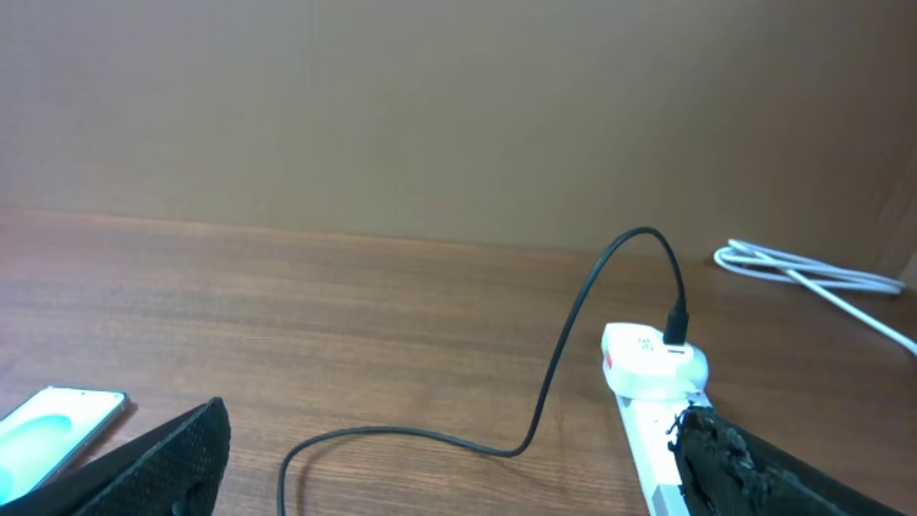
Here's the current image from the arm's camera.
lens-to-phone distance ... 318 mm.
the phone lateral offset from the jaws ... 270 mm to the left.
